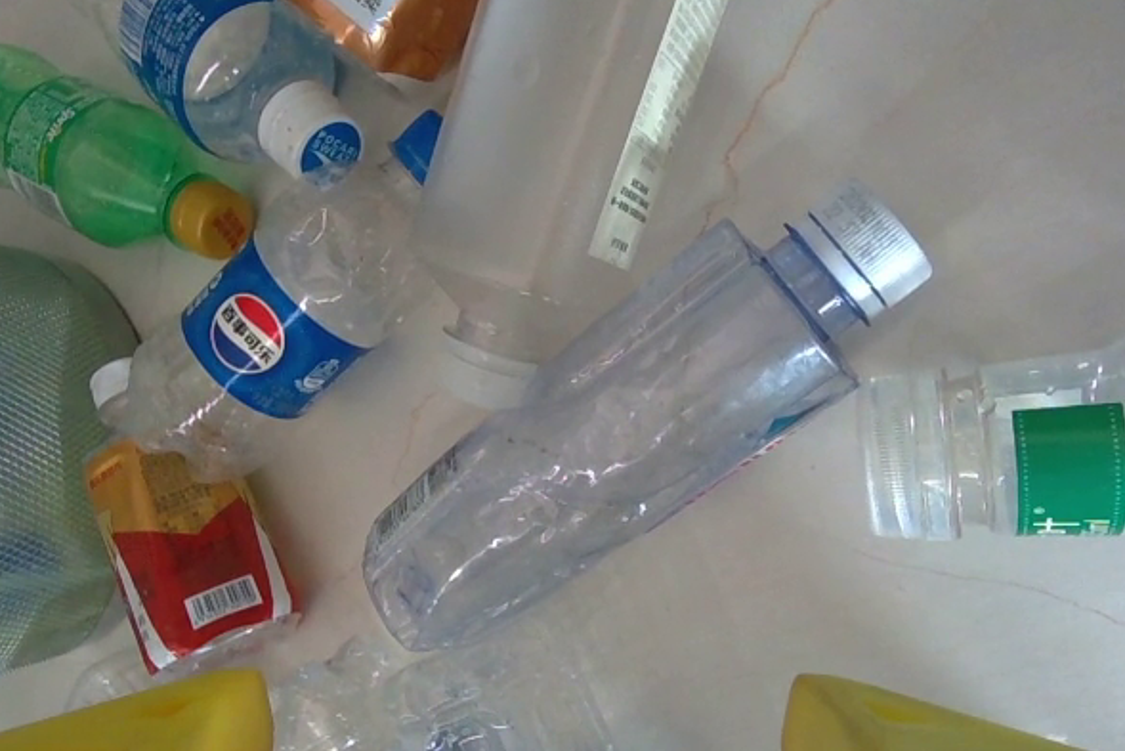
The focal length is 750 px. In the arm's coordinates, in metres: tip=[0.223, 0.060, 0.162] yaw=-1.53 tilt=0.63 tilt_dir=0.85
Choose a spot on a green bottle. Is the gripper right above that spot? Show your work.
Green bottle: at (94, 159)
Where the gripper would land: (761, 533)
Offset right in the image ≈ -0.250 m
Offset up in the image ≈ 0.136 m
Image right, in the arm's axes = (cos(yaw), sin(yaw)) = (cos(-1.53), sin(-1.53)) = (0.041, -0.999)
Image up, in the arm's axes = (-sin(yaw), cos(yaw)) = (0.999, 0.041)
Move = offset right × image right + offset up × image up = -0.250 × (0.041, -0.999) + 0.136 × (0.999, 0.041) = (0.126, 0.255) m
New position = tip + move = (0.223, 0.060) + (0.126, 0.255) = (0.349, 0.315) m
Length of the move = √(0.126² + 0.255²) = 0.284 m
Lined up (within 0.02 m)? 0.284 ≥ 0.02, so no
